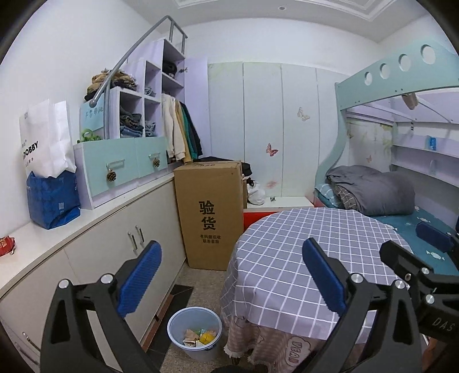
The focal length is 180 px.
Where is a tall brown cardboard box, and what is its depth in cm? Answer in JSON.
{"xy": [212, 212], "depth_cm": 119.9}
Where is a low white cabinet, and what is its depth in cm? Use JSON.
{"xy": [114, 229], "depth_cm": 61.2}
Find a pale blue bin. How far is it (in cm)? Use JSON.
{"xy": [178, 315], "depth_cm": 66.4}
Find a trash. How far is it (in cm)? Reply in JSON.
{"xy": [199, 336], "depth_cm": 68.3}
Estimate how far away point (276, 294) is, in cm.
29.7
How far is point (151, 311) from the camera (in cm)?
78.2
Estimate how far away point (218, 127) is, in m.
1.707
